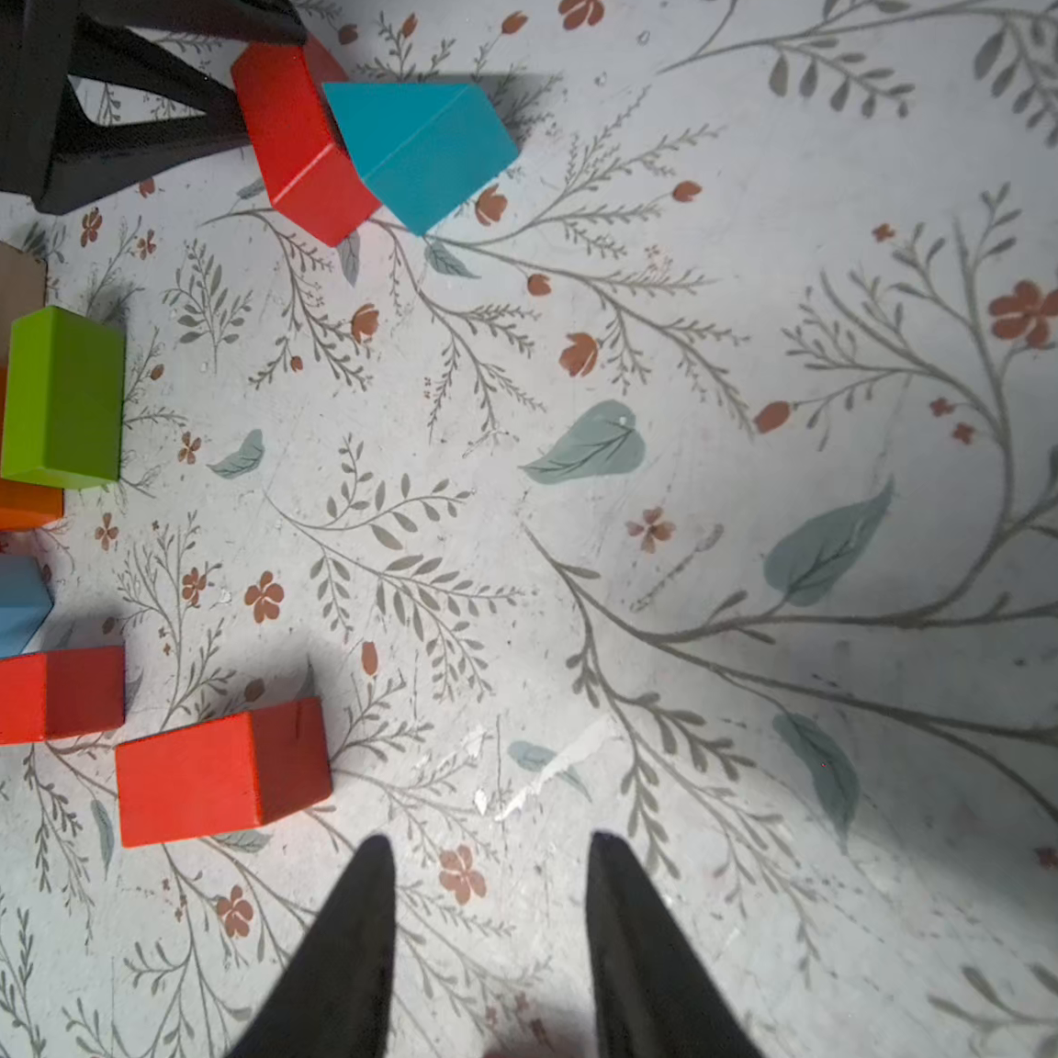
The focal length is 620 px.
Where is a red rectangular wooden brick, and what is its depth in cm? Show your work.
Location: (222, 774)
Opposite edges: (119, 798), (326, 753)
Apparent size = √((326 - 119)² + (798 - 753)²) = 212 px
Actual size ≈ 6.4 cm
Distance = focal length × actual size / apparent size = 620 × 6.4 / 212 = 18.7 cm
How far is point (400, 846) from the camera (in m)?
0.179
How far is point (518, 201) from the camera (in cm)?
18.5
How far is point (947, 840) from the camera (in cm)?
12.4
